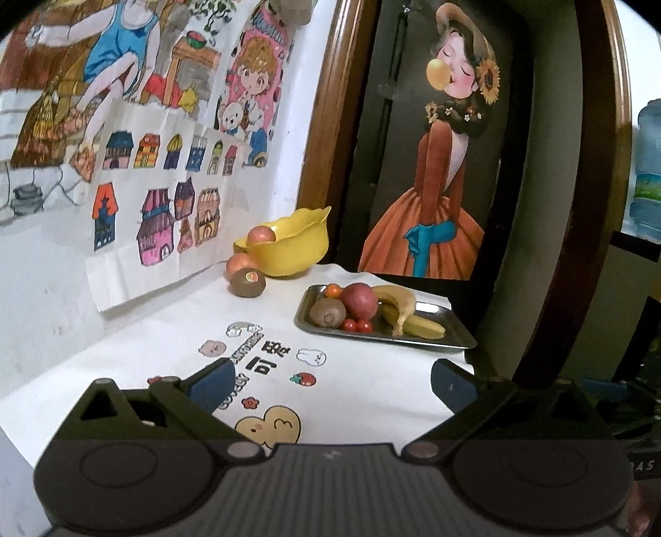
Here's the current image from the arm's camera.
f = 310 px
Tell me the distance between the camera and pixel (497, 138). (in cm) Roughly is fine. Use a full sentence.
From the viewpoint of this photo, pixel (497, 138) is 111 cm away.
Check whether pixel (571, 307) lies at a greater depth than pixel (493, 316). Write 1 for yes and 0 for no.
0
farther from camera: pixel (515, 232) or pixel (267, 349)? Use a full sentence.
Between pixel (515, 232) and pixel (267, 349), the more distant from the lens is pixel (515, 232).
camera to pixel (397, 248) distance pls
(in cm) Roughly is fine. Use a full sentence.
The depth at pixel (397, 248) is 115 cm.
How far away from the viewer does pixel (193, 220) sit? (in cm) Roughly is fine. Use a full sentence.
Along the camera's viewing axis, pixel (193, 220) is 49 cm out.
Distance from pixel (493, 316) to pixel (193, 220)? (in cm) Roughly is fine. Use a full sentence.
Measured in 3D, the distance from pixel (193, 220) to pixel (493, 316) is 166 cm.
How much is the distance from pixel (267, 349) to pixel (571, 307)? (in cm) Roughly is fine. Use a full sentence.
In the real scene, pixel (267, 349) and pixel (571, 307) are separated by 102 cm, point to point.
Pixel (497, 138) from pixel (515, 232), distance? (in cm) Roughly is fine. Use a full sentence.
Between pixel (497, 138) and pixel (515, 232), the distance is 60 cm.
